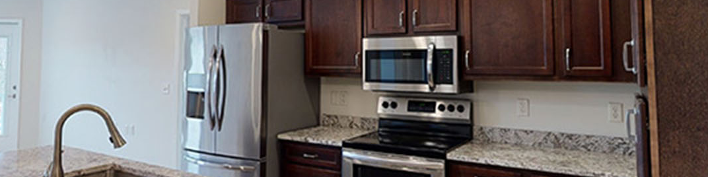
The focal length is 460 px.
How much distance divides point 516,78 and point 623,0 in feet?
2.06

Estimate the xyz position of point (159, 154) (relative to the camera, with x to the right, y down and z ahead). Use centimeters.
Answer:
(-190, 64, 442)

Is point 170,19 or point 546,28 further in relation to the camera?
point 170,19

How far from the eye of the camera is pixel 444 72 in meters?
2.71

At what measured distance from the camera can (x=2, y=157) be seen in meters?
2.07

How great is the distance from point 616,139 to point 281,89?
2.04 meters

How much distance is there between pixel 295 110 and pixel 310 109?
19 cm

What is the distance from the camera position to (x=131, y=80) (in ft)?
15.3

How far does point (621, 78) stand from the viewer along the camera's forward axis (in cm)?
228

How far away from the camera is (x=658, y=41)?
3.44 ft

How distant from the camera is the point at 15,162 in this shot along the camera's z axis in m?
1.96

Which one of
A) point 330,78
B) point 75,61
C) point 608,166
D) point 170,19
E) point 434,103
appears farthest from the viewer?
point 75,61

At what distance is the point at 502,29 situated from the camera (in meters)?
2.57

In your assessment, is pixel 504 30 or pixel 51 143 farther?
pixel 51 143

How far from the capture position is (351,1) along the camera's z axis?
10.1ft

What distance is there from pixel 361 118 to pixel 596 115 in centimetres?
152

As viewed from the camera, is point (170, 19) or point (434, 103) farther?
point (170, 19)

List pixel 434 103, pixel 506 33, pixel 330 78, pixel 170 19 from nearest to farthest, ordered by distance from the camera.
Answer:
pixel 506 33, pixel 434 103, pixel 330 78, pixel 170 19

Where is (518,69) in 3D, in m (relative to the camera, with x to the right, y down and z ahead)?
(0.90, -0.10, 2.55)

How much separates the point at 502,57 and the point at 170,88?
3.12m

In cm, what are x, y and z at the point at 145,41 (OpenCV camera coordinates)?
(-210, -47, 455)

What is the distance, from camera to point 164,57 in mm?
4382

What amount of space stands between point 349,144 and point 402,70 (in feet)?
1.85
